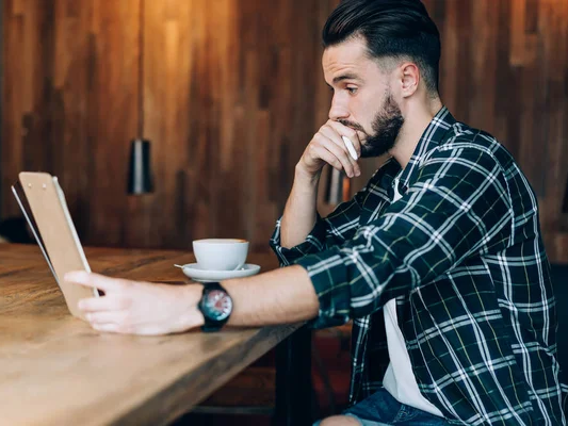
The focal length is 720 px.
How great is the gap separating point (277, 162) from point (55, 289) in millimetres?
3223

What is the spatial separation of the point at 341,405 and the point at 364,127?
168cm

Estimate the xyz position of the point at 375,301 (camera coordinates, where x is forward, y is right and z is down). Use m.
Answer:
(1.05, 0.13, 0.13)

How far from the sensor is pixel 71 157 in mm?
4862

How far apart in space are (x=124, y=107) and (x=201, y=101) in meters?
0.54

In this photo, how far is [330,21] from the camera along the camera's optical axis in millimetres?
1535

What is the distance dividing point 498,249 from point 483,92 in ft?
10.6

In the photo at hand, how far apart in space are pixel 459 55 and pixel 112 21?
2.26 metres

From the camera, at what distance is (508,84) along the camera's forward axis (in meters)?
4.26

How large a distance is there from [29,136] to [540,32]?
339 cm

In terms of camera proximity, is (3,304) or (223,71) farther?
(223,71)

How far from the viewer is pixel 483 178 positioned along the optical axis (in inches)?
47.7

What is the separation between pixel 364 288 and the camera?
1042 mm

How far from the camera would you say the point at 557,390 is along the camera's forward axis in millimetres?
1296

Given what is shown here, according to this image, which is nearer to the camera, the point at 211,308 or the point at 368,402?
the point at 211,308

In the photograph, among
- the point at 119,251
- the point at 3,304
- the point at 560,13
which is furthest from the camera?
the point at 560,13

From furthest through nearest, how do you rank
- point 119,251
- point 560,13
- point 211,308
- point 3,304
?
point 560,13
point 119,251
point 3,304
point 211,308

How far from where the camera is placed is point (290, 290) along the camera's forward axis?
3.40 ft

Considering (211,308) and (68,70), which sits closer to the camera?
(211,308)

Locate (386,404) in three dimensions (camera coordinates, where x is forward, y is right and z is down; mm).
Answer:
(1417, 202, 378)

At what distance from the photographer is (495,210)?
121 cm

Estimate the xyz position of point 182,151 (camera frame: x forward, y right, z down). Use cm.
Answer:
(468, -66, -40)

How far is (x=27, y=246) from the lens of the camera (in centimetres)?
215
